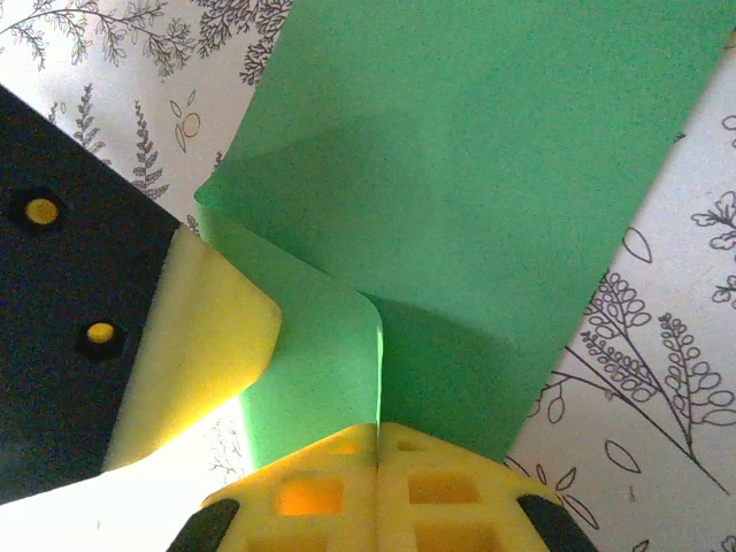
What's the camera's distance to point x=82, y=437? Report lengths in cm. A rough figure will do. Don't use digits.
Six centimetres

Can you tell how far point x=137, y=365 is from the camera? Report lengths in cm. A rough figure will do. Don't use digits.
Six centimetres

Roughly how far is point x=82, y=437 from point x=700, y=405 in the actual scene? Report lengths in cm. A rough figure will do. Don't use digits.
Nine centimetres

Estimate the distance that separates point x=478, y=215 and point x=422, y=367. Report lengths in cm. A rough figure will do. Don't use digits.
Three centimetres

Could you estimate how far point x=467, y=125 is from the camera? Report lengths in cm. A rough figure will do. Don't use digits.
Nine centimetres

